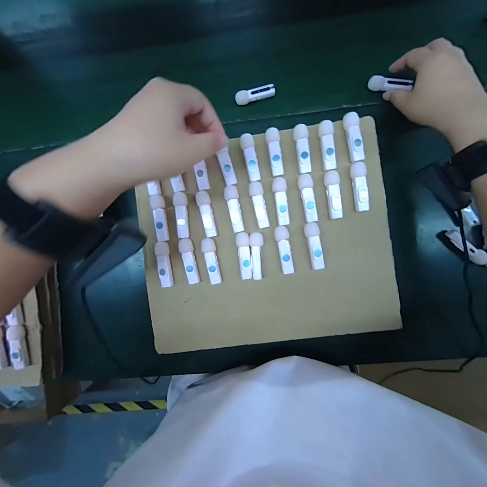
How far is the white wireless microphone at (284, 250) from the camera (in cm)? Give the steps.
Opposite edges: (280, 225), (287, 274)
True size parallel to the image plane ≈ 6.8 cm
Size in pixels = √((287 − 280)² + (274 − 225)²) = 49 px
Focal length ≈ 220 px
Distance from the camera = focal length × true size ÷ size in pixels = 220 × 6.8 ÷ 49 = 30.5 cm
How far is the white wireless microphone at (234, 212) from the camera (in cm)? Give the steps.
Opposite edges: (229, 185), (240, 232)
True size parallel to the image plane ≈ 6.8 cm
Size in pixels = √((240 − 229)² + (232 − 185)²) = 48 px
Distance from the camera = focal length × true size ÷ size in pixels = 220 × 6.8 ÷ 48 = 31.2 cm
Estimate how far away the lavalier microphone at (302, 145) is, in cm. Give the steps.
Opposite edges: (299, 124), (304, 173)
True size parallel to the image plane ≈ 6.8 cm
Size in pixels = √((304 − 299)² + (173 − 124)²) = 49 px
Distance from the camera = focal length × true size ÷ size in pixels = 220 × 6.8 ÷ 49 = 30.5 cm
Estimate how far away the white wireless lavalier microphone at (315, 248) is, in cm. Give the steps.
Opposite edges: (309, 222), (320, 269)
True size parallel to the image plane ≈ 6.6 cm
Size in pixels = √((320 − 309)² + (269 − 222)²) = 48 px
Distance from the camera = focal length × true size ÷ size in pixels = 220 × 6.6 ÷ 48 = 30.2 cm
